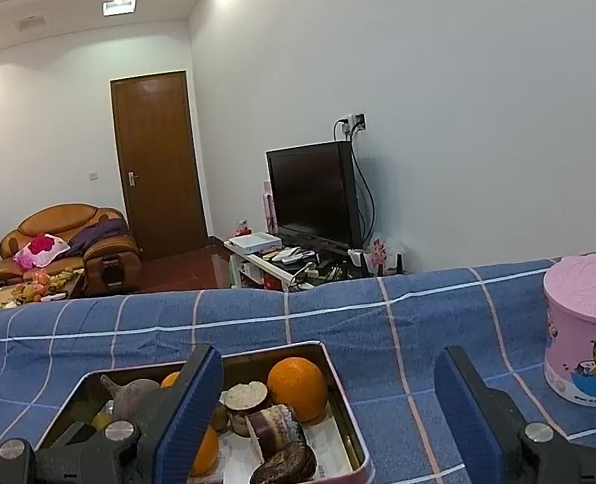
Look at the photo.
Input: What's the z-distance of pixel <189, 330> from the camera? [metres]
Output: Roughly 0.359 m from the viewpoint.
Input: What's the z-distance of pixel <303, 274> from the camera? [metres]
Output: Roughly 1.643 m from the viewpoint.
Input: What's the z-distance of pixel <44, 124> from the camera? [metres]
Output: Roughly 3.565 m from the viewpoint.
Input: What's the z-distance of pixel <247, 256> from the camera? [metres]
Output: Roughly 2.171 m from the viewpoint.
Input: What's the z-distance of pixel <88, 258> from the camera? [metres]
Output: Roughly 3.023 m from the viewpoint.
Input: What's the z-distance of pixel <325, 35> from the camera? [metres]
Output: Roughly 1.768 m from the viewpoint.
